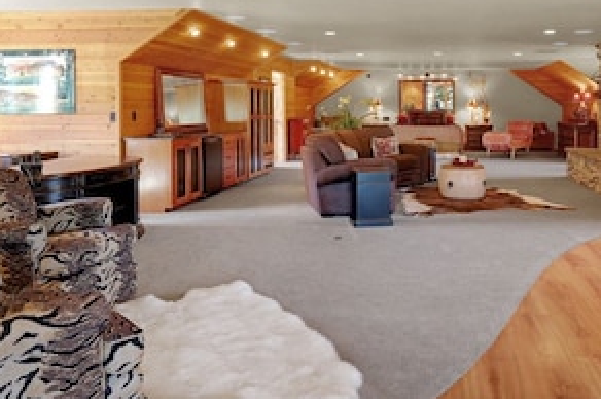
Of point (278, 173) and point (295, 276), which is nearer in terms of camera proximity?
point (295, 276)

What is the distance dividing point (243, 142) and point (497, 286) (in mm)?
6289

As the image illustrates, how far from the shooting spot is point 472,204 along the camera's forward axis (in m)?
6.95

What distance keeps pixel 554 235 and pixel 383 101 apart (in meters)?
11.6

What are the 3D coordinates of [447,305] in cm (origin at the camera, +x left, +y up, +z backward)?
(-101, -69, -355)

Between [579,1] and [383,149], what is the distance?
161 inches

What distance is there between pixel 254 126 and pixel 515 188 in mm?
4916

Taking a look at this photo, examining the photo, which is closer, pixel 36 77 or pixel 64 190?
pixel 64 190

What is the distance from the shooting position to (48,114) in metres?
6.91

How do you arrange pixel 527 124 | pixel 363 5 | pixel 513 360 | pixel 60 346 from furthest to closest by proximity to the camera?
pixel 527 124 → pixel 363 5 → pixel 513 360 → pixel 60 346

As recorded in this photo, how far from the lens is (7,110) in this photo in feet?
22.8

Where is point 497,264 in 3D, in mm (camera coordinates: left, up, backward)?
(-1667, -530, -4335)

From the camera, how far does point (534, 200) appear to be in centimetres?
701

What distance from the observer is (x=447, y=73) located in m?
15.1

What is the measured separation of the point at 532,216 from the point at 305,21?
152 inches

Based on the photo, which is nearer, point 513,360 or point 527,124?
point 513,360

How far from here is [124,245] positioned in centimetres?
383

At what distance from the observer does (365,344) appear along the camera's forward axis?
305 cm

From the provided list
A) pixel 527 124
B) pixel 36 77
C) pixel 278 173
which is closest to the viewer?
pixel 36 77

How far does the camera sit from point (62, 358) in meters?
2.01

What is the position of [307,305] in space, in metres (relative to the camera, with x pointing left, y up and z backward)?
(-0.09, -0.67, -3.66)

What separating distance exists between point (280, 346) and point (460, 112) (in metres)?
13.9

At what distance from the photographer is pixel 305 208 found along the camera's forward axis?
7.03m
